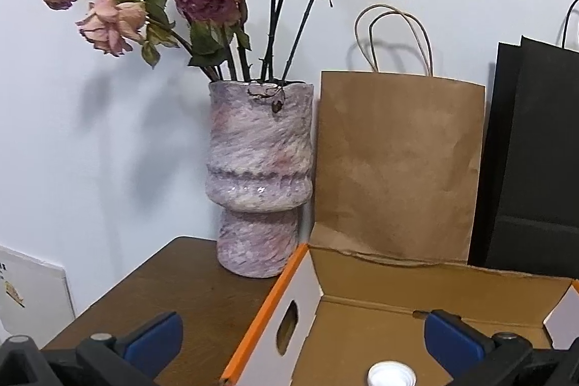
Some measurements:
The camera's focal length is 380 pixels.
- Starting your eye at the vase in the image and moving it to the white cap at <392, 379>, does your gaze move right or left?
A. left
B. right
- B
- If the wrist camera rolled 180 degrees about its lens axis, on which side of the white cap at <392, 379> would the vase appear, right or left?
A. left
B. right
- B
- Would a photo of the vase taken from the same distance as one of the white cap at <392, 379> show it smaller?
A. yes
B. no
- B
